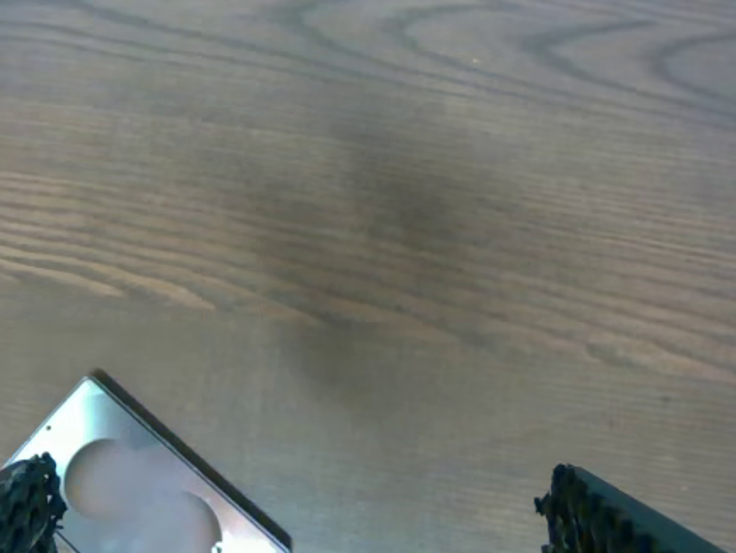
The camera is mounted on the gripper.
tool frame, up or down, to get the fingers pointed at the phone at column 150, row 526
Down.
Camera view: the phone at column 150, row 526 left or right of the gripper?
Left.
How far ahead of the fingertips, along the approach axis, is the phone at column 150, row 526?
15 centimetres.
